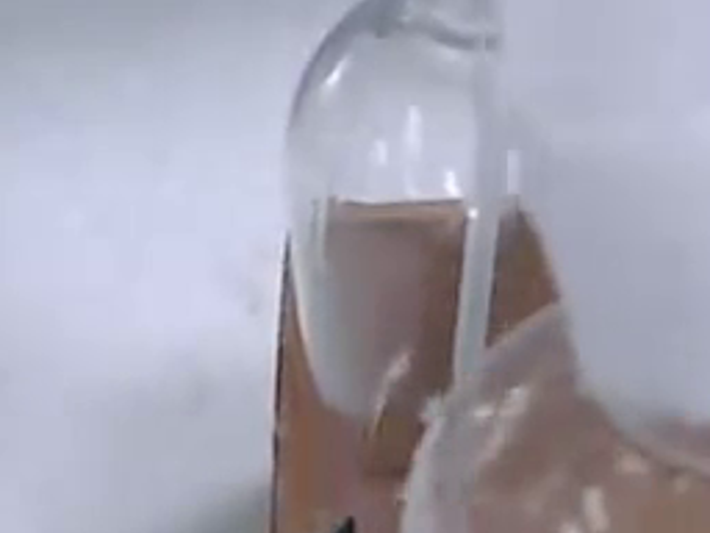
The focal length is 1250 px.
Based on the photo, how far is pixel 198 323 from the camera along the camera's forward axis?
0.848ft

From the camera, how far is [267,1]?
1.204 feet

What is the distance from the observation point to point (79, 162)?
0.308m

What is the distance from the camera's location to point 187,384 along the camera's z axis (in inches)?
9.61

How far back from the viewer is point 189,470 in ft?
0.741

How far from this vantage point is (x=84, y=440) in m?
0.234

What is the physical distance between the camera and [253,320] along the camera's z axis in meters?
0.258

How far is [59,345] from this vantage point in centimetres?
25.5

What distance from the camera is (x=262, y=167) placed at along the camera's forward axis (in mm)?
304
